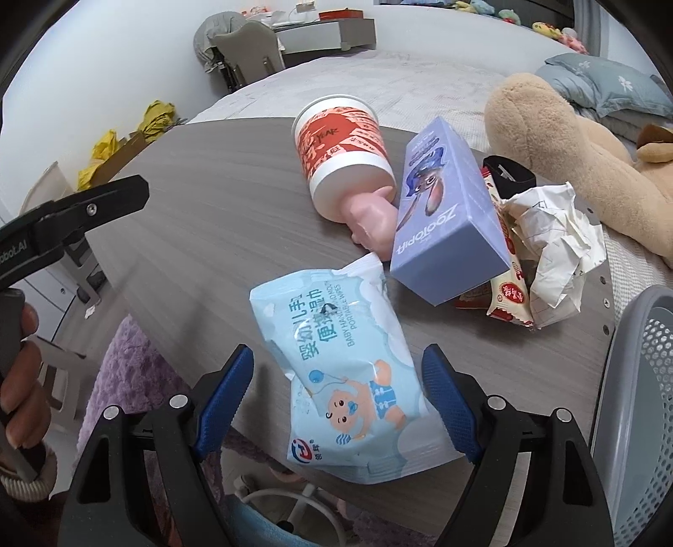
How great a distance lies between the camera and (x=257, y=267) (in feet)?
0.54

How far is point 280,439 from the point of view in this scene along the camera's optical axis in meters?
0.11

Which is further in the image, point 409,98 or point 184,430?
point 409,98

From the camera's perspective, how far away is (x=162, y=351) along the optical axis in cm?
14.0

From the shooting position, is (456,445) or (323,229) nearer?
(456,445)

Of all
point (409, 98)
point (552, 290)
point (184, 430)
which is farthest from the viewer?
point (409, 98)

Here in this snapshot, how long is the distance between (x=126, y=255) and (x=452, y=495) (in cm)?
32.4

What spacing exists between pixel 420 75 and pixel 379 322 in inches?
42.96

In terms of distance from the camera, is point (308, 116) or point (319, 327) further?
point (308, 116)

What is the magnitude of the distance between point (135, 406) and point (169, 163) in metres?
0.34

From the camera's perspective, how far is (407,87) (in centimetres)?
61.5

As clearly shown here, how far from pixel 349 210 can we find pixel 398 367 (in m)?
0.09

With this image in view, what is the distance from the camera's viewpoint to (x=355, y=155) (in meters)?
0.13

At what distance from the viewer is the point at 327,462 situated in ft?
0.29

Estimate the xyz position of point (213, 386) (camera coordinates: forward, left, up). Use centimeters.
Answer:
(8.0, 4.4, -3.5)

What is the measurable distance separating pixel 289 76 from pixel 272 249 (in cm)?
113.3

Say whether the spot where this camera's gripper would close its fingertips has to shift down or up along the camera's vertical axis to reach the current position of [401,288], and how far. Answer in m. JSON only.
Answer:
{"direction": "up", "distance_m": 0.036}

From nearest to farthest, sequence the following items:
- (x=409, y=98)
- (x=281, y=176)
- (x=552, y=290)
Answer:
(x=552, y=290)
(x=281, y=176)
(x=409, y=98)

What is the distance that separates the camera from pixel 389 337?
10.6cm

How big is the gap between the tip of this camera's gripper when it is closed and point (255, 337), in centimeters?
4.9

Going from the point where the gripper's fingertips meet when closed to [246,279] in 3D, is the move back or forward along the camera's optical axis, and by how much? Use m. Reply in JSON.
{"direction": "forward", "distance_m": 0.032}

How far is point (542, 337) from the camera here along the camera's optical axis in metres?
0.12

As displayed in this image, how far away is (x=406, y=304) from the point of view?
5.47 inches

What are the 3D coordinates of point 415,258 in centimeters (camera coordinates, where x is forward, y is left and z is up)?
(9.7, -3.0, 1.1)

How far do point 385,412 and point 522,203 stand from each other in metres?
0.12

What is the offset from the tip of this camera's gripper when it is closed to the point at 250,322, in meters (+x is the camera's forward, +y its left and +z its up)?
(0.015, 0.053, 0.016)

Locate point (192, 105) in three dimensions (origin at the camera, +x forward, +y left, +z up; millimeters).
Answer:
(1258, 1015, 1269)
